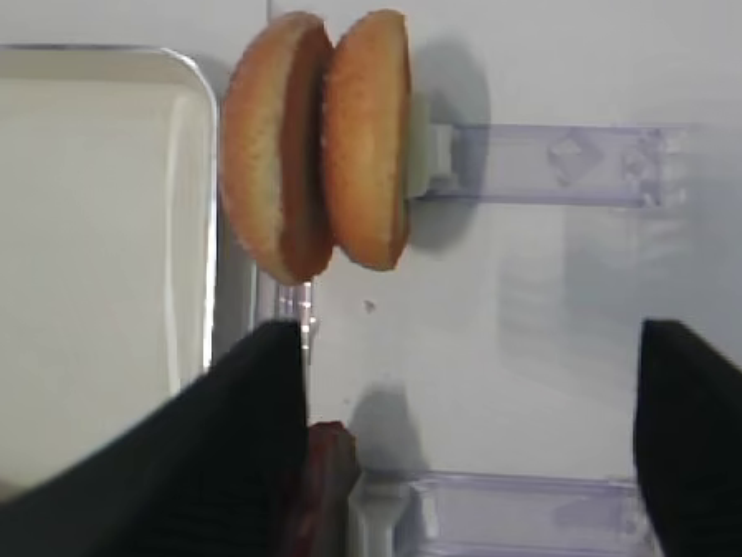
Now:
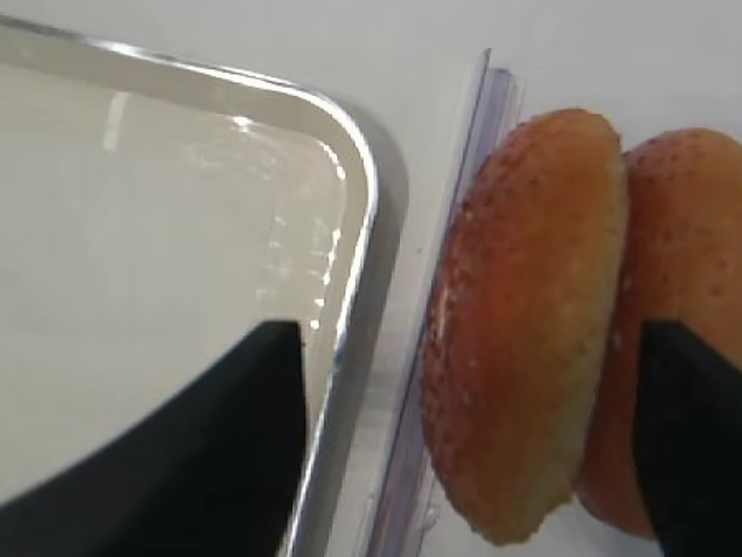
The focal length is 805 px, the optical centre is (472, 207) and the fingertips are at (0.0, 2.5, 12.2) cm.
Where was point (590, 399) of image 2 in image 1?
[275, 161]
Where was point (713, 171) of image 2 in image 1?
[366, 30]
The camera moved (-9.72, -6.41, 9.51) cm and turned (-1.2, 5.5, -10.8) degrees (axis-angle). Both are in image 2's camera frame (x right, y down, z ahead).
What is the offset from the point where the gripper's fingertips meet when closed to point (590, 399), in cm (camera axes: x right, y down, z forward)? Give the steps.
Same point in image 1: (275, 161)
Lens distortion: small
With the camera's turn undone = (275, 161) rotated by (1.2, -5.5, 10.8) degrees = (205, 98)
Shift in x = 205 - 590 = -385 px
Pixels from centre = 205 - 472 = -267 px
Depth = (focal length * move right - pixels from centre * move ahead) / shift = (805 * (-9.72) - (-267) * 9.51) / (-385) = (-7824.6 - (-2539.17)) / (-385) = -5285.43 / (-385) = 13.7 cm
Right of the camera = (x - centre x) * depth / focal length = (590 - 472) * 13.7 / 805 = 2.0 cm
Down from the camera = (y - centre y) * depth / focal length = (399 - 207) * 13.7 / 805 = 3.3 cm
From the fingertips = (right, down, depth) - fingertips = (2.0, 3.3, 13.7) - (0.0, 2.5, 12.2) = (2.0, 0.8, 1.5) cm
Between the fingers? maybe
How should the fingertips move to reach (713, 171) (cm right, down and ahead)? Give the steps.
Same point in image 1: (366, 30)
Lens distortion: small
With the camera's turn undone = (366, 30) rotated by (1.2, -5.5, 10.8) degrees = (324, -15)
Shift in x = 324 - 713 = -389 px
Pixels from centre = 324 - 472 = -148 px
Depth = (focal length * move right - pixels from centre * move ahead) / shift = (805 * (-9.72) - (-148) * 9.51) / (-389) = (-7824.6 - (-1407.48)) / (-389) = -6417.12 / (-389) = 16.5 cm
Right of the camera = (x - centre x) * depth / focal length = (713 - 472) * 16.5 / 805 = 4.9 cm
Down from the camera = (y - centre y) * depth / focal length = (171 - 207) * 16.5 / 805 = -0.7 cm
From the fingertips = (right, down, depth) - fingertips = (4.9, -0.7, 16.5) - (0.0, 2.5, 12.2) = (4.9, -3.2, 4.3) cm
Between the fingers? no
